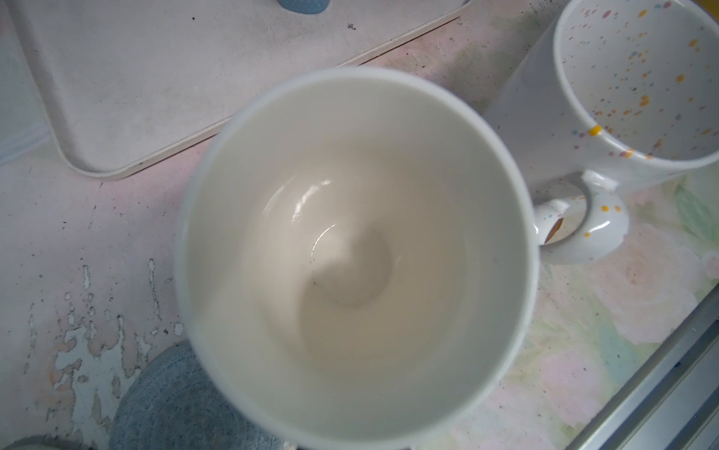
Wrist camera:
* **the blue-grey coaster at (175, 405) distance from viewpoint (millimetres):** 164
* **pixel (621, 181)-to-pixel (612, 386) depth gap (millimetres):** 77
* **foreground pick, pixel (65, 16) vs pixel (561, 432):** pixel (561, 432)
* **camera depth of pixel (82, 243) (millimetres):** 182
